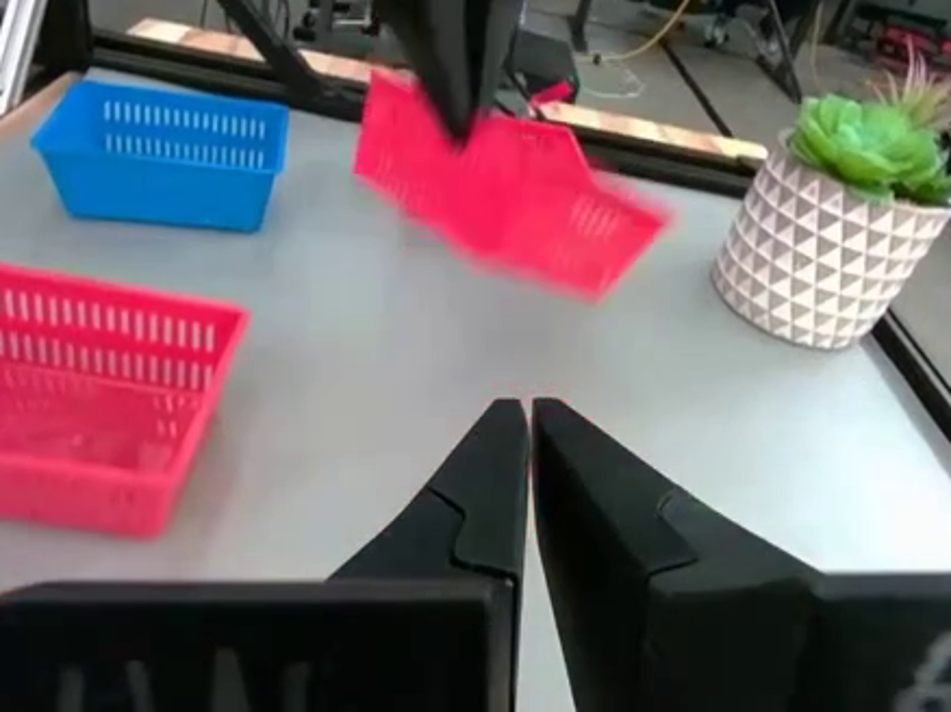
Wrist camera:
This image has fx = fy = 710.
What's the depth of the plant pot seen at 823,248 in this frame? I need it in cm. 47.8 centimetres.
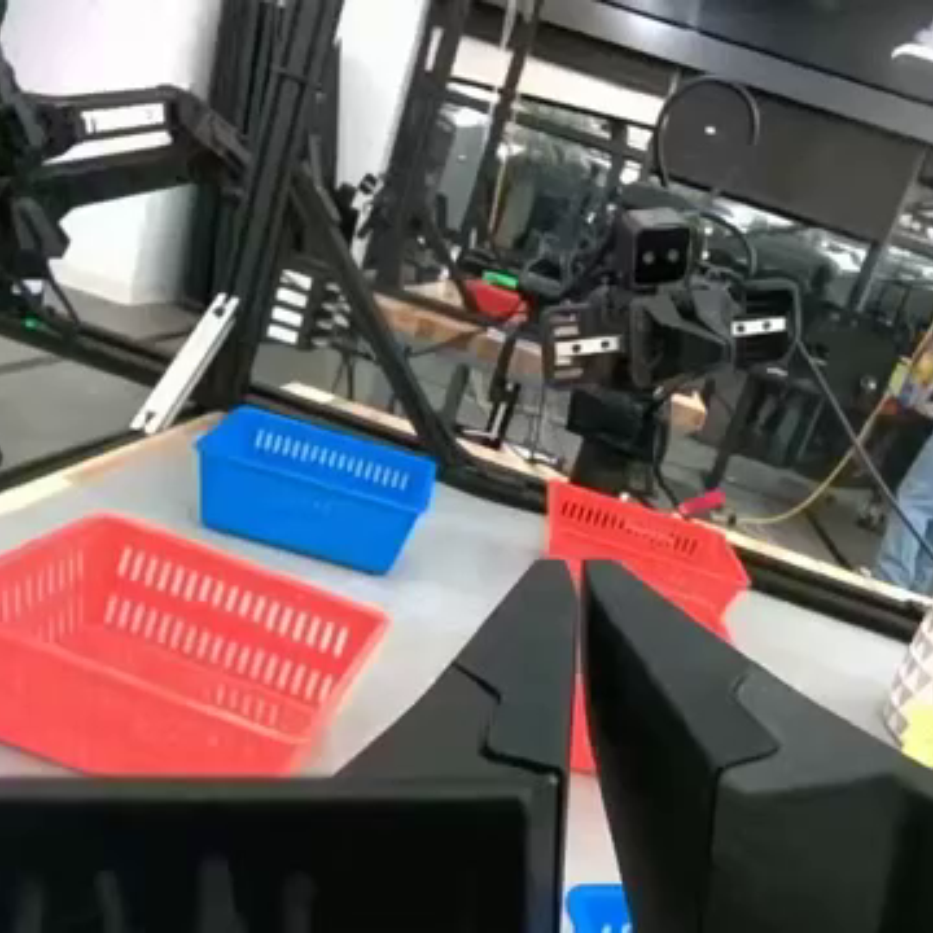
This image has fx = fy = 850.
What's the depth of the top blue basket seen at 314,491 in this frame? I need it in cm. 52.4 centimetres.
